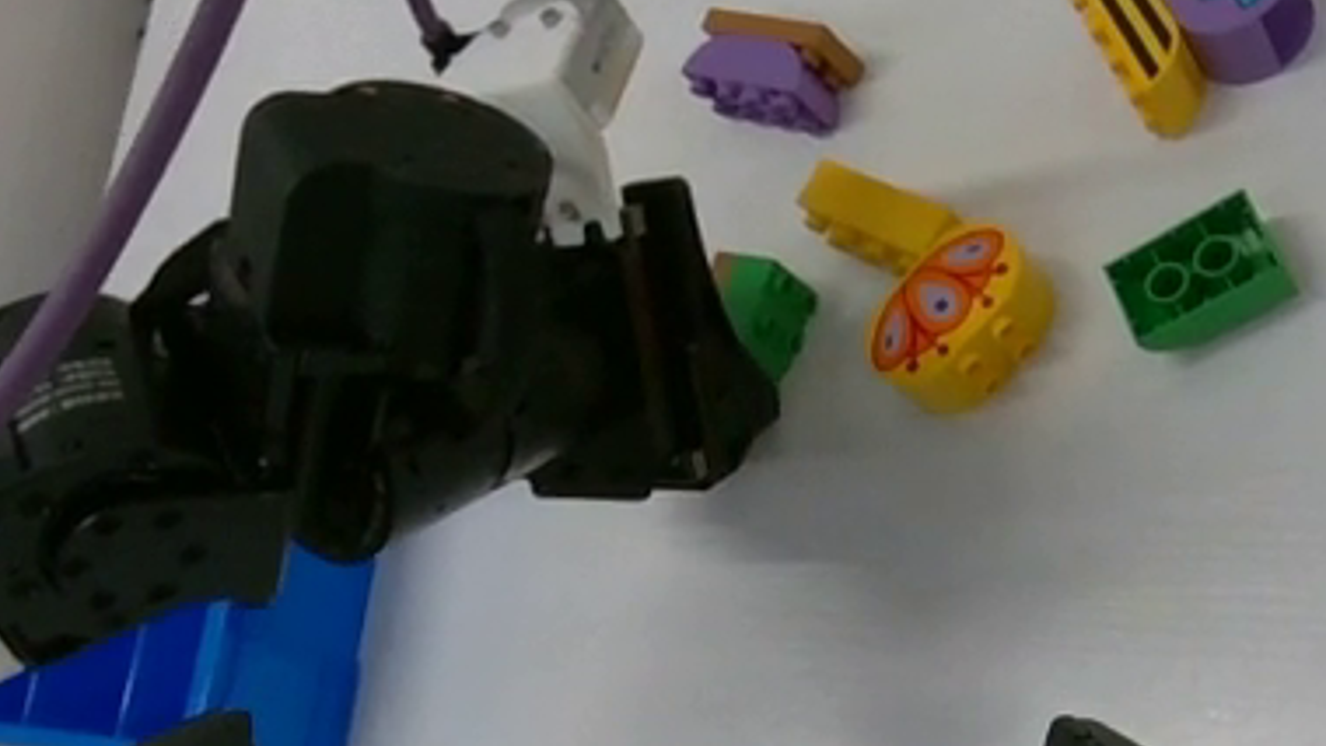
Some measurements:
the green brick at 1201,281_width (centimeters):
4.7
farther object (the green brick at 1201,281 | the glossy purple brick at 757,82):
glossy purple brick
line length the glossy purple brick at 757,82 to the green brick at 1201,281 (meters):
0.199
